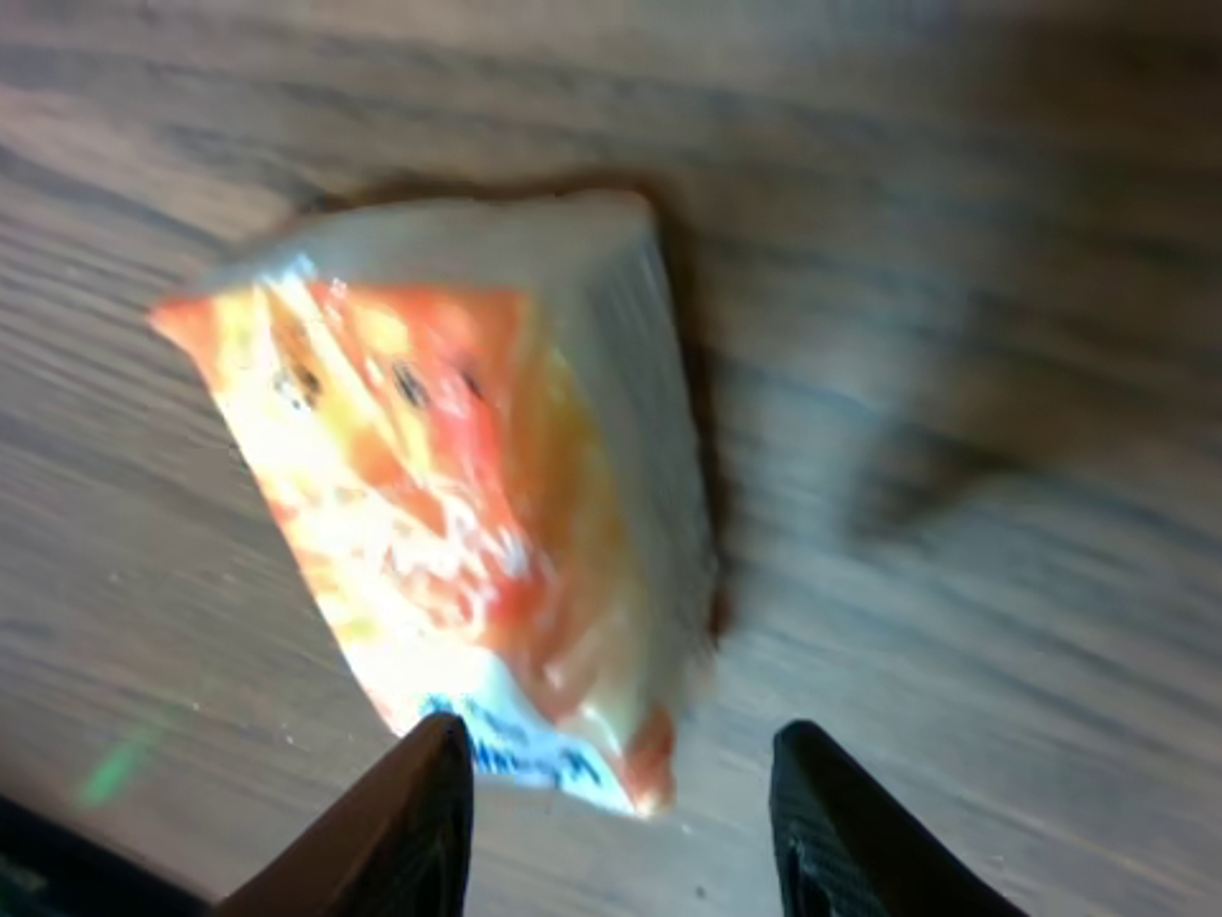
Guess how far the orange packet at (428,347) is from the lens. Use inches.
roughly 3.0 in

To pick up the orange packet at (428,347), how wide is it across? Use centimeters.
roughly 5.1 cm

